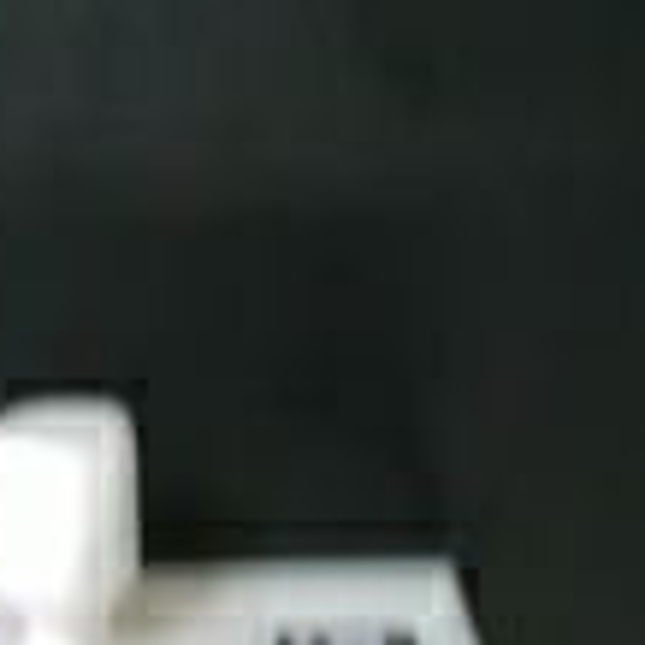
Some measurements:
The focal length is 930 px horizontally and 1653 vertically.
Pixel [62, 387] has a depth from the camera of 145 millimeters.
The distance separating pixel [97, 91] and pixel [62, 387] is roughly 26 millimeters.
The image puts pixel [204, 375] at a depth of 145 millimeters.
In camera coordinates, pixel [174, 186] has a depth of 142 millimeters.
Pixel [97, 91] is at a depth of 141 millimeters.
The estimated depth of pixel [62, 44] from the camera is 140 millimeters.
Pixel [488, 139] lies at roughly 143 millimeters from the camera.
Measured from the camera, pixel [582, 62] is 143 millimeters away.
